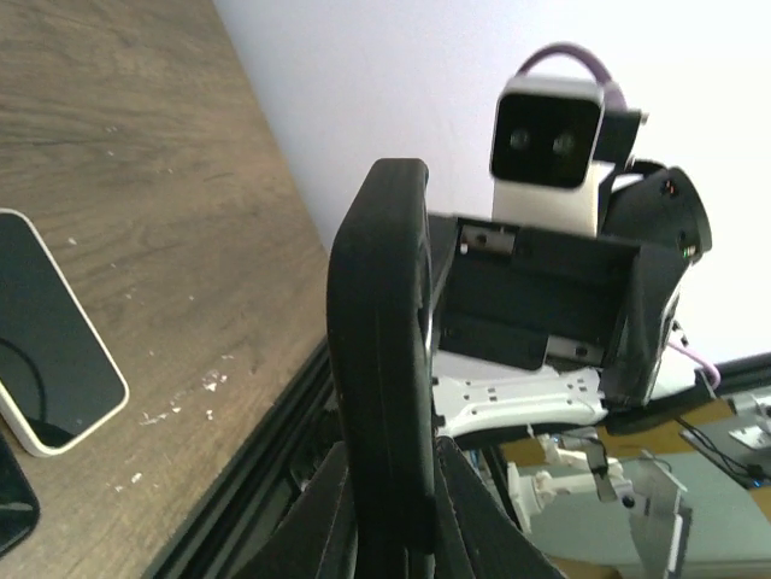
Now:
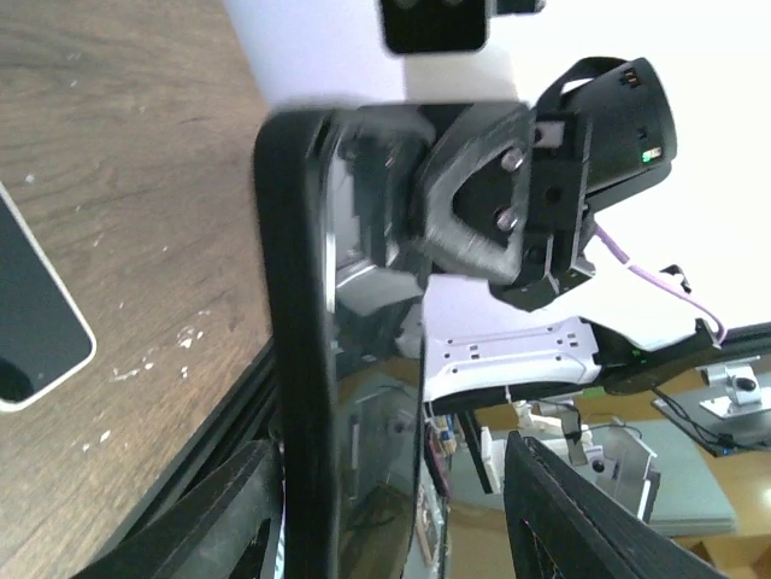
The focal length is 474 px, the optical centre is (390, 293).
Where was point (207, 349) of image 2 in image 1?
[231, 391]
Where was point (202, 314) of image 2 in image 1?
[226, 358]
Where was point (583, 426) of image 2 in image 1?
[611, 459]
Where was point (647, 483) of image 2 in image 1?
[679, 518]
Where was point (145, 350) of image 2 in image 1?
[173, 394]
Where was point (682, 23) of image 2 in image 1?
[676, 63]
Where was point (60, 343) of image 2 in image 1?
[97, 391]
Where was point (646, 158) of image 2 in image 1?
moved
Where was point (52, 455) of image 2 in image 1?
[88, 496]
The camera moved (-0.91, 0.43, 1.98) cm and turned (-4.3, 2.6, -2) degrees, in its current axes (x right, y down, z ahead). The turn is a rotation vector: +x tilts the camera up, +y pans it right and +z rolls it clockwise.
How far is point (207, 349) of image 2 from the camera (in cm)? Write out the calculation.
Match in image 1: (231, 391)
Lens distortion: small
Corrected for the turn = (231, 391) rotated by (4.3, -2.6, 2) degrees = (206, 350)
Parallax in x = 206 - 207 = -1 px, too small to triangulate
Depth by eye ≈ 44.1 cm
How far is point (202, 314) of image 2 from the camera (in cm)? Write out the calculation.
Match in image 1: (226, 358)
Lens distortion: small
Corrected for the turn = (226, 358) rotated by (4.3, -2.6, 2) degrees = (201, 317)
Parallax in y = 317 - 314 = 3 px, too small to triangulate
Depth by eye ≈ 44.6 cm
